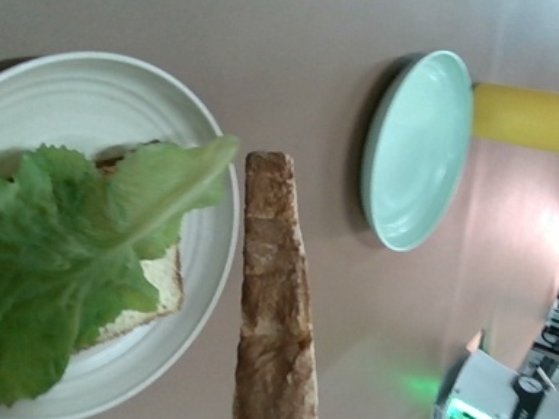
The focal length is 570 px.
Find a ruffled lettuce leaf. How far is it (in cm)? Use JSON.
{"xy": [15, 266], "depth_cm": 24.9}
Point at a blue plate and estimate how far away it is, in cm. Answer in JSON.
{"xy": [422, 121], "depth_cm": 57.6}
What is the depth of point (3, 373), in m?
0.256
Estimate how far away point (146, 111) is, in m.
0.313
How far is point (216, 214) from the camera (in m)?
0.373
